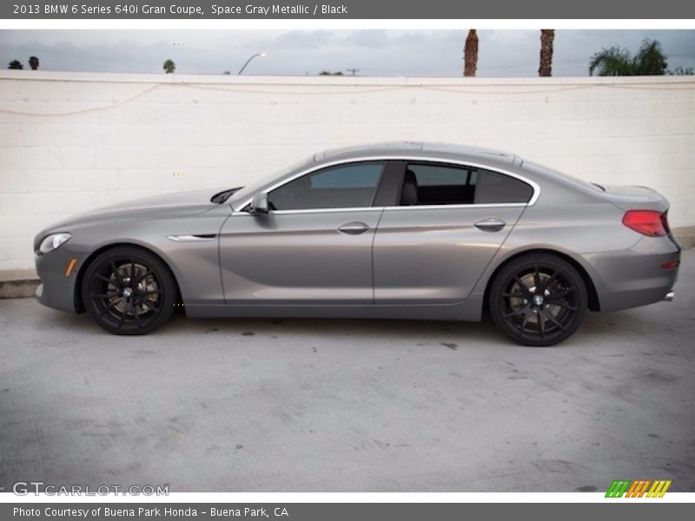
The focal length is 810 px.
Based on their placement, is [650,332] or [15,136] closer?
[650,332]

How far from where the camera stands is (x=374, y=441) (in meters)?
4.56

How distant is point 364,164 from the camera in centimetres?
631

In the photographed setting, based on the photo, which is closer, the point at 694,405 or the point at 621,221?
the point at 694,405

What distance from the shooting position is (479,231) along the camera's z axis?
609 centimetres

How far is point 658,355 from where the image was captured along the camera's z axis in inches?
239

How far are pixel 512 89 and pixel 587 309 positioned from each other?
12.8ft

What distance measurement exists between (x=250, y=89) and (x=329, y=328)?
11.2ft

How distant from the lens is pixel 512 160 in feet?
21.3

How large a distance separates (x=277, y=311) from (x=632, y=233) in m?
2.75

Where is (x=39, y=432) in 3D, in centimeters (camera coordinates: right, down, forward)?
(-178, 100, 470)

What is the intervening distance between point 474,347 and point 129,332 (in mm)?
2719

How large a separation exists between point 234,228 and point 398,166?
1.35m

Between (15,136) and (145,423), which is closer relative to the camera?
(145,423)

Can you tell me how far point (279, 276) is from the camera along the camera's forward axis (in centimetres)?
624

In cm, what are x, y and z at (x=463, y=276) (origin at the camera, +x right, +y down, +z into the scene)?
(87, 12, 612)

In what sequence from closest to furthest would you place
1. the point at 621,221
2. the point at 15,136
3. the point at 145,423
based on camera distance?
1. the point at 145,423
2. the point at 621,221
3. the point at 15,136

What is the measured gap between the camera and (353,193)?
6305 millimetres

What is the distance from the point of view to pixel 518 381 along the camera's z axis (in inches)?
217

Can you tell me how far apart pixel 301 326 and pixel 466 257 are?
5.16 ft

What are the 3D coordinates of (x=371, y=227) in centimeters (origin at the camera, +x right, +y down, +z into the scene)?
(18, -25, 616)

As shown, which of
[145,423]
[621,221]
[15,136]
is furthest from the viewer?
[15,136]

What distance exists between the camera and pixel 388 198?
6250mm
